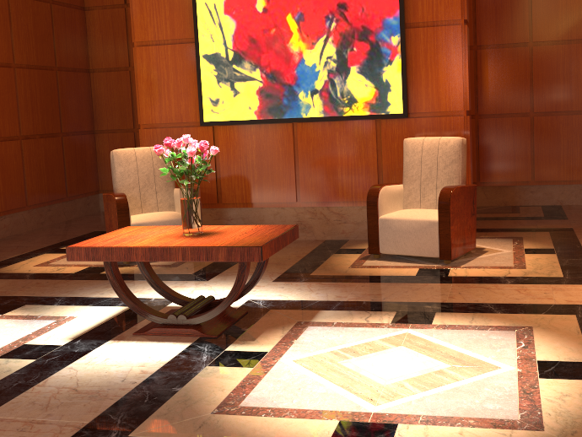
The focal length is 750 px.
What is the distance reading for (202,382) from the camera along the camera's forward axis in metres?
3.56

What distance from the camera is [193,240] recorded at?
4.28 m

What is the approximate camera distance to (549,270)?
537cm

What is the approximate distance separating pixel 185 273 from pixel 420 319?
7.48ft

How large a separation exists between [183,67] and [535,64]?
4004 mm

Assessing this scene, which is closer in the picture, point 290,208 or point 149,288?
point 149,288

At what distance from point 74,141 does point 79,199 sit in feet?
2.47

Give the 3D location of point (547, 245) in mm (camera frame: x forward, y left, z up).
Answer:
(6251, -2182, -235)

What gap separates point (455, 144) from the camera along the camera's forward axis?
6.04 metres

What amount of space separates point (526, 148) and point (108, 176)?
213 inches

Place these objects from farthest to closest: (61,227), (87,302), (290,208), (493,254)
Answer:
1. (61,227)
2. (290,208)
3. (493,254)
4. (87,302)

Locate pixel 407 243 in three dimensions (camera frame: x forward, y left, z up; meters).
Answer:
(5.89, -0.93, -0.20)

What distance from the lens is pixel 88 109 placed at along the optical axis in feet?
32.5

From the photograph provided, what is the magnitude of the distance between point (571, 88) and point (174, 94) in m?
4.44

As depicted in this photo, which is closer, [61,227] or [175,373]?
[175,373]

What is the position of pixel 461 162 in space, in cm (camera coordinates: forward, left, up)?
(605, -140, 46)

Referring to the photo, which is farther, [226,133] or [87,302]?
[226,133]

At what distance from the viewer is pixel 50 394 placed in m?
3.53

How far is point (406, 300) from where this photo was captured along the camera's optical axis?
477 cm

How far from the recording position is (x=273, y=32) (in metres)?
6.86

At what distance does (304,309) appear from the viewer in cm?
472

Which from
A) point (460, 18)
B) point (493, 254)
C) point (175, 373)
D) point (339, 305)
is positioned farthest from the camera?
point (460, 18)

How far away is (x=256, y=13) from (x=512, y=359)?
4.41 meters
